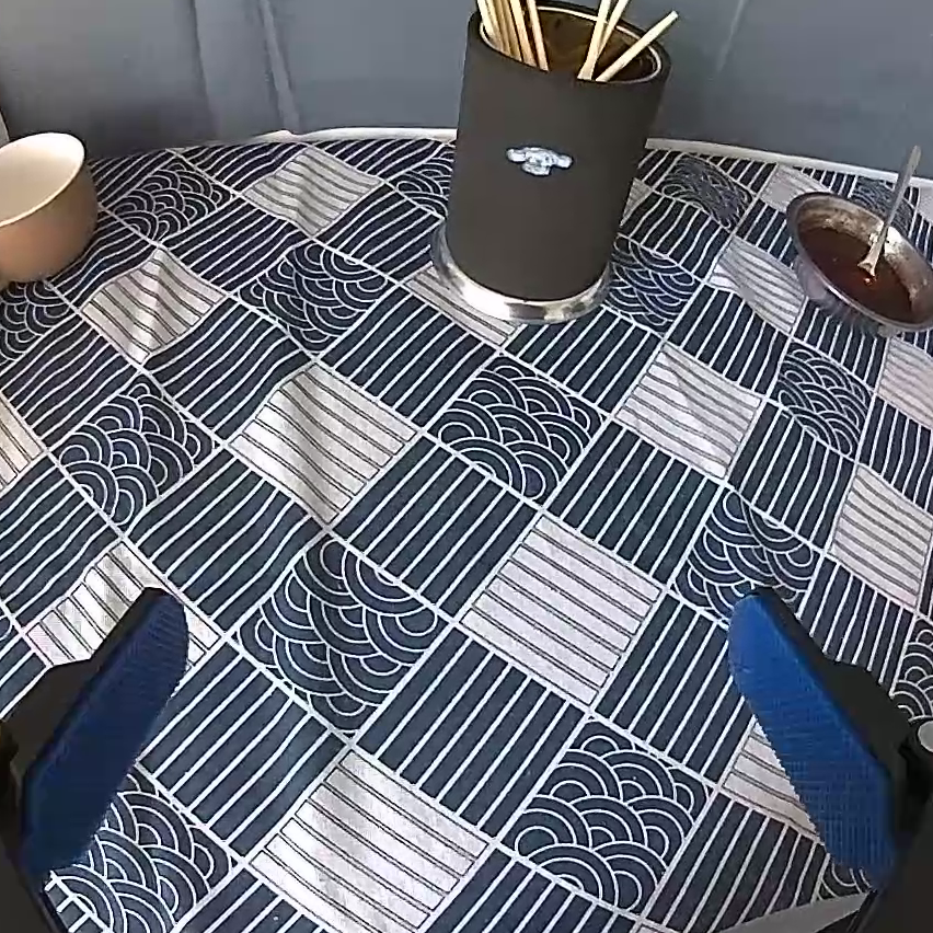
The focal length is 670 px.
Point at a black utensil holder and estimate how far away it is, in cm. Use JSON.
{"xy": [551, 149], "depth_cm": 30.9}
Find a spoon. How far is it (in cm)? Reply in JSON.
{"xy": [873, 257], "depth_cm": 44.9}
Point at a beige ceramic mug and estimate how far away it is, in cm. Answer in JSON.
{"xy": [33, 184], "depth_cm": 37.7}
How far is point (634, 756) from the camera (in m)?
0.265
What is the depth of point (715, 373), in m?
0.397
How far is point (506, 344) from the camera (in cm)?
39.2
